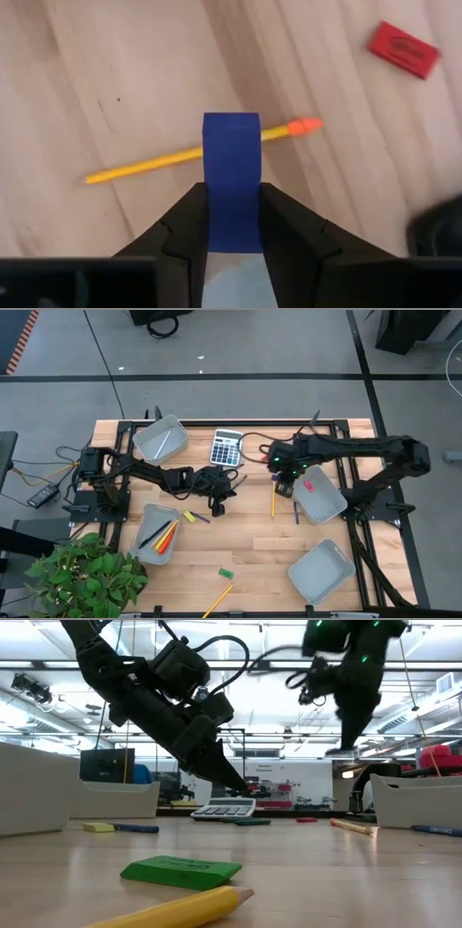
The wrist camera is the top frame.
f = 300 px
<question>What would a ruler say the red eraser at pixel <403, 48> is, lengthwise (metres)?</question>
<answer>0.049 m.</answer>
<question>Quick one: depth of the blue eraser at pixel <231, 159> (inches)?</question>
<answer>4.0 in.</answer>
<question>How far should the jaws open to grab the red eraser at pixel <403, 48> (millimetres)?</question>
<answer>22 mm.</answer>
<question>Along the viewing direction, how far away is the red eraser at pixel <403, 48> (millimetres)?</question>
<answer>206 mm.</answer>
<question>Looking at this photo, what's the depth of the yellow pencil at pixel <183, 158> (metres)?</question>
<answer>0.225 m.</answer>
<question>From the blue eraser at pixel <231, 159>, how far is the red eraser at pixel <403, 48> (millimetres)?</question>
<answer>180 mm.</answer>
